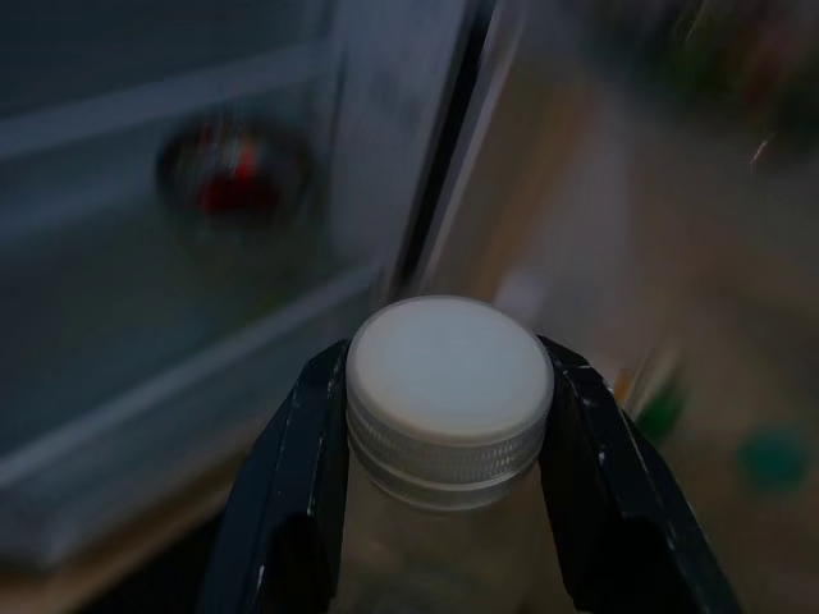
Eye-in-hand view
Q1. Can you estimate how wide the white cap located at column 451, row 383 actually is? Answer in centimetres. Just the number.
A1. 3.2

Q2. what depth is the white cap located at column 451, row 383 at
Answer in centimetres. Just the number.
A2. 8.7

